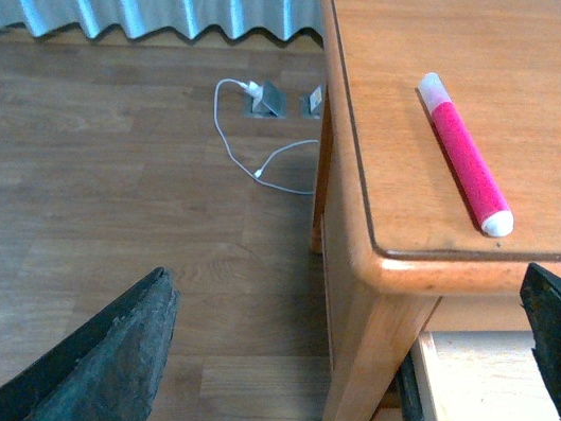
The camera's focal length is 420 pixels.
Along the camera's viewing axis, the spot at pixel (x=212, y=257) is 851 millimetres out.
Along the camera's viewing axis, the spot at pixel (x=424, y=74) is 330 millimetres out.
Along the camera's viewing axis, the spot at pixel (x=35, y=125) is 1128 millimetres out.
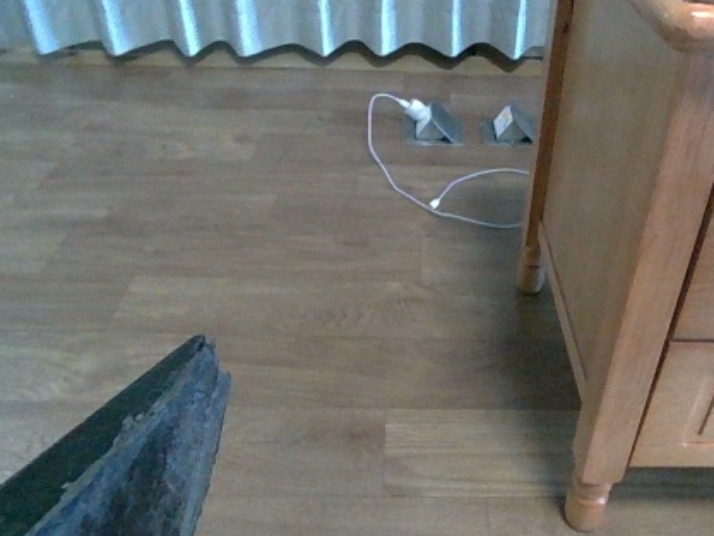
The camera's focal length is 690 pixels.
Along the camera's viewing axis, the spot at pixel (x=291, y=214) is 1143 millimetres out.
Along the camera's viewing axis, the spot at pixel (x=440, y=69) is 1656 millimetres out.
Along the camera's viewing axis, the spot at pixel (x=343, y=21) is 1626 millimetres out.
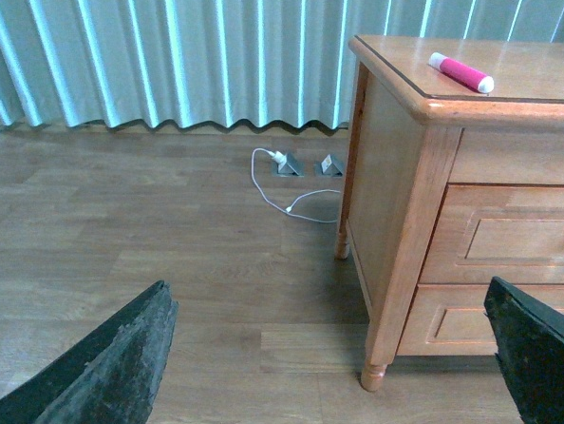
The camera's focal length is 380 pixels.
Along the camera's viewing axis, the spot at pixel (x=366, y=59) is 562 millimetres out.
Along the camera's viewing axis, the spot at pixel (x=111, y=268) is 928 millimetres out.
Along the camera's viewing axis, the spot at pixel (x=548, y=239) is 459 millimetres out.
